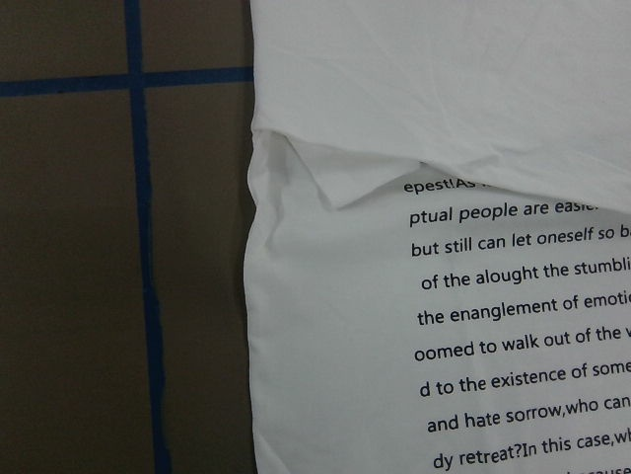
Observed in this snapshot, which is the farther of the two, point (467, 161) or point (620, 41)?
point (620, 41)

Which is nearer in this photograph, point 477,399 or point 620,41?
point 477,399

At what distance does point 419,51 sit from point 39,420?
1.094 feet

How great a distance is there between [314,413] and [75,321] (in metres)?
0.16

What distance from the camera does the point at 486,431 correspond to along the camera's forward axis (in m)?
0.29

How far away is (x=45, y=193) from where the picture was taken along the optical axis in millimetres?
287

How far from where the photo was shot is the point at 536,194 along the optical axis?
30.7cm

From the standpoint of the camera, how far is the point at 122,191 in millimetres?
291

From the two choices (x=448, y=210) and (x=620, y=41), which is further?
(x=620, y=41)

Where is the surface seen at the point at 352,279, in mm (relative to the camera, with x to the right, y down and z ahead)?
(23, 26, 293)

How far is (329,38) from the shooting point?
0.995 feet

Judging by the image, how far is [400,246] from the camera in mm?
296

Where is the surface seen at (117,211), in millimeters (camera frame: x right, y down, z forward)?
(-125, -18, 290)

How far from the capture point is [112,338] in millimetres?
282

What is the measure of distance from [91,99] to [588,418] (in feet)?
1.25

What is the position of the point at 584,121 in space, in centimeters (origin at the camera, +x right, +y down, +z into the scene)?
(18.5, -8.1, 31.6)

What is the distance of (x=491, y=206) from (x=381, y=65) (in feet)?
0.39

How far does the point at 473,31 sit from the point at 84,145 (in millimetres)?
269

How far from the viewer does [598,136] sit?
31.7 centimetres

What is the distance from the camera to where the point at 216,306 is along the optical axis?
289 mm

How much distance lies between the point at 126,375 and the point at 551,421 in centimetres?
26.9
